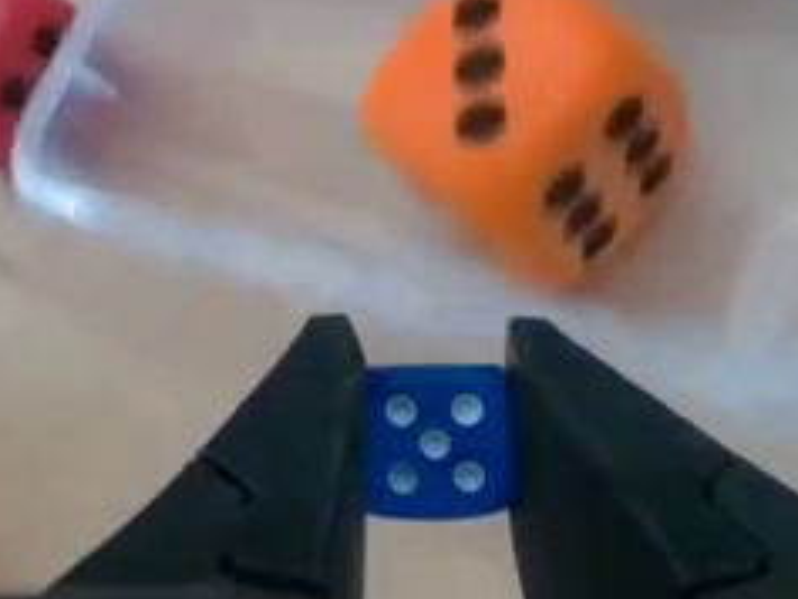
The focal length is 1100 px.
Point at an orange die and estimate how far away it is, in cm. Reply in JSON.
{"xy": [530, 119], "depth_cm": 33.8}
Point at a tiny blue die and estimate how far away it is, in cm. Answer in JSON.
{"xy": [439, 439], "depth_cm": 9.7}
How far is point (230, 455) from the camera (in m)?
0.075
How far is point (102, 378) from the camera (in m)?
0.478
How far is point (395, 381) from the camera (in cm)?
9.8
